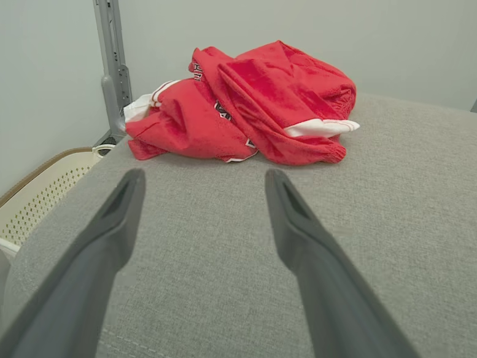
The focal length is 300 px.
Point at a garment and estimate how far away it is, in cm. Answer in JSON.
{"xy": [264, 101], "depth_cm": 31.6}
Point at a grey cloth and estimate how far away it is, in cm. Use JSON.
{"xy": [450, 202], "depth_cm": 27.3}
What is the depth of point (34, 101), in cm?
61.5
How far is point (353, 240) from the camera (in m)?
0.25
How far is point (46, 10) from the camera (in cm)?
60.7
